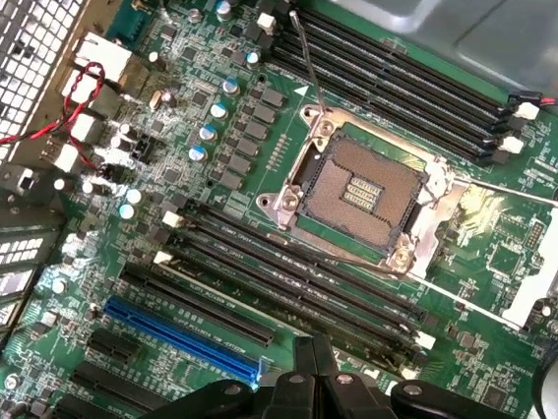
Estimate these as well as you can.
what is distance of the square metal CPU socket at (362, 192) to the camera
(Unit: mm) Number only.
220
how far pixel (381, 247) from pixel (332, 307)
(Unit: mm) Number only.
44
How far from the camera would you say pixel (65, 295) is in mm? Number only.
218
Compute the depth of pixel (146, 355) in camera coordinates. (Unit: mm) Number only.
219
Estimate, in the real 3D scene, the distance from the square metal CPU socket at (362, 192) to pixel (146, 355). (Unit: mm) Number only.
153
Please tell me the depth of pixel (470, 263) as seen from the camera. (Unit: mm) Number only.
222
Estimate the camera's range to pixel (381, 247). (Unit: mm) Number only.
217
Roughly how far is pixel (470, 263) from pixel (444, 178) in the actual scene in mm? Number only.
52
